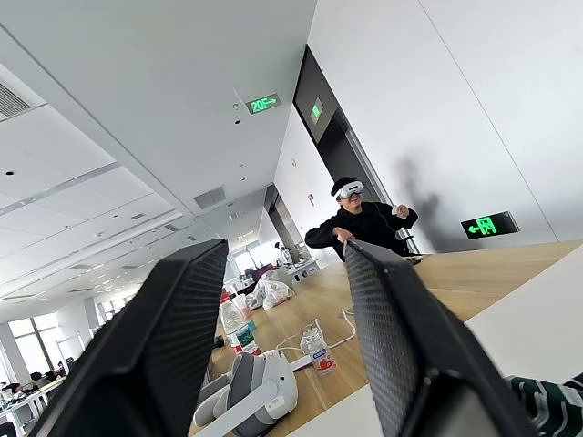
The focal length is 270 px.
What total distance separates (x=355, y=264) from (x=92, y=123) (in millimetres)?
2454

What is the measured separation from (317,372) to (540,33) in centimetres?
125.0

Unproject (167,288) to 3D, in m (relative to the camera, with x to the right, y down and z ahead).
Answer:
(-0.029, 0.013, 0.064)

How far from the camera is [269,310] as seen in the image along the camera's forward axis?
1.344 m

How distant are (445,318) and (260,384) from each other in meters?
0.460

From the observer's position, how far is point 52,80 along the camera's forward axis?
5.122 feet

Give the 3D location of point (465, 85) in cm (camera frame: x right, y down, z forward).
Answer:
(73.6, -63.3, 117.6)

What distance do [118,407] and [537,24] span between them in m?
1.373

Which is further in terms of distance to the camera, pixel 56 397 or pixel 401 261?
pixel 401 261

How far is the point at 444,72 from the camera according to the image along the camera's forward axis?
4.088 feet

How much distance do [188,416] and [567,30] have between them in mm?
1329

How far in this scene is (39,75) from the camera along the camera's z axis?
1500 millimetres

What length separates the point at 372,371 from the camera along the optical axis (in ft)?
0.249

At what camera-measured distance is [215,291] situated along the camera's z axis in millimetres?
87

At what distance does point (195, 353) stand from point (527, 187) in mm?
1425

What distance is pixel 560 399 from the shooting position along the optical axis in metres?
0.205

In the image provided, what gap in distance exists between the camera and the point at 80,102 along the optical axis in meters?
1.761

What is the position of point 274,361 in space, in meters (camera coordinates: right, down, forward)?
(-0.033, 0.230, 0.495)

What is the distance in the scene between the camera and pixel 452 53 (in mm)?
1176
